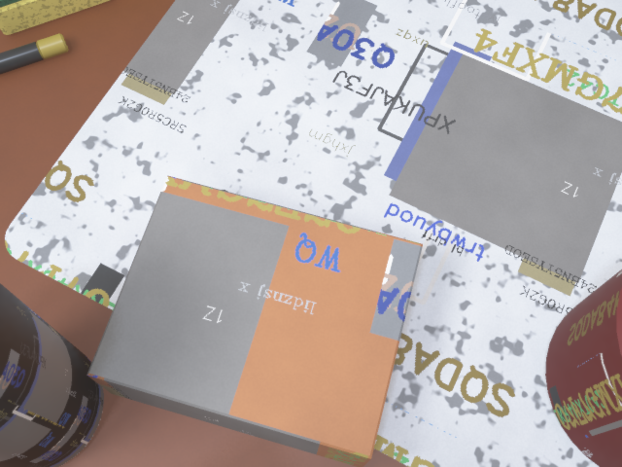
Give me the range from the camera to the box at pixel (260,320). 0.273 meters or so.
Estimate the distance that separates the box at pixel (260,320) and point (246,55). Estimated: 0.155 meters.
What's the depth of point (621,327) in this frame? I'd estimate 0.235 meters.
What's the camera's distance to point (100,299)? About 0.317 meters.
I need the actual distance from point (621,327) to point (100,299), not the on-screen one. Around 0.209 meters.
